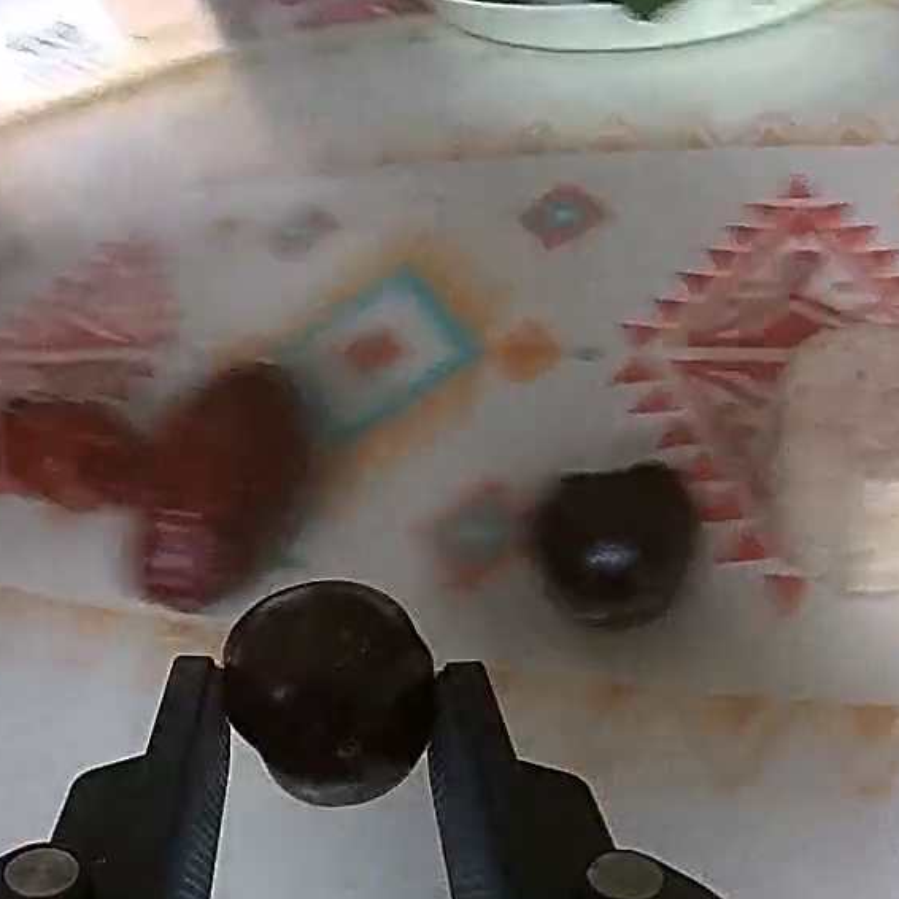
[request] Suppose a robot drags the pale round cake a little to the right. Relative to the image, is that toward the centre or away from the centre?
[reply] Away from the centre.
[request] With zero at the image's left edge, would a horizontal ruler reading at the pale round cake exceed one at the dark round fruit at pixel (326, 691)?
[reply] Yes.
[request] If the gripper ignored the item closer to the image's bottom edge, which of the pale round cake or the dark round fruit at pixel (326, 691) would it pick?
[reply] The pale round cake.
